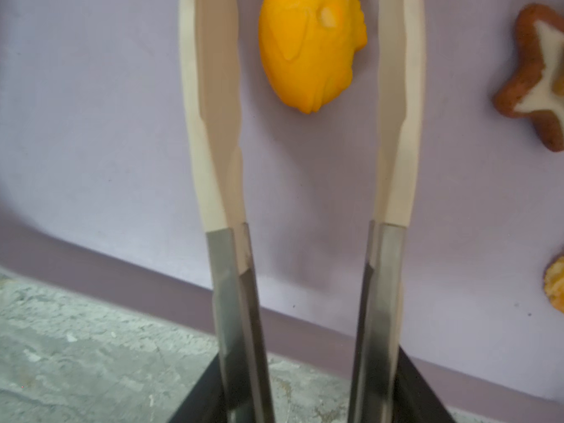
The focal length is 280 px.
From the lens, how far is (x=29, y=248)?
122mm

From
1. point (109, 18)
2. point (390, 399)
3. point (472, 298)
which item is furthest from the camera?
point (472, 298)

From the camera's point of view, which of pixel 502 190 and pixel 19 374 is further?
pixel 19 374

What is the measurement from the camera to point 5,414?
0.483 ft

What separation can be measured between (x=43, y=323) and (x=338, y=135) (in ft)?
0.47

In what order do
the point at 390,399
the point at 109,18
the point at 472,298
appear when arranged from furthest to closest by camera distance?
the point at 472,298
the point at 109,18
the point at 390,399

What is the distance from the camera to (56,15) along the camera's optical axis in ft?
0.33

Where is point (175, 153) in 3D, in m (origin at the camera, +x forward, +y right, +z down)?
(0.111, -0.040, -0.021)

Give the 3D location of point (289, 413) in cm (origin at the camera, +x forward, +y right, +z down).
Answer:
(14.5, 0.5, 9.3)

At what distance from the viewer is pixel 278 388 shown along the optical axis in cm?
14.1

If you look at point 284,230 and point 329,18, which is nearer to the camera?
point 329,18

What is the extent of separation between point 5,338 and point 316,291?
0.13 m

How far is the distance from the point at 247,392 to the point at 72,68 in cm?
11.3

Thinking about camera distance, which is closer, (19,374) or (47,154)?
(47,154)

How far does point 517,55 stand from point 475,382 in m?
0.14

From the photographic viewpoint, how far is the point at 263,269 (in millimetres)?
123

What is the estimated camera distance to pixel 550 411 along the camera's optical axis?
0.14m

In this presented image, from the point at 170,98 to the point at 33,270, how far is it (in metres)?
0.08

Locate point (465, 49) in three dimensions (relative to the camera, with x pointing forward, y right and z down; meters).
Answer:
(0.095, 0.070, -0.057)

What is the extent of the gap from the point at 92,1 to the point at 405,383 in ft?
0.47

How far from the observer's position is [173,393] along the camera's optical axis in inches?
5.63

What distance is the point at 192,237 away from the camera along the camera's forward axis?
0.12m

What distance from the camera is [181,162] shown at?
0.11m
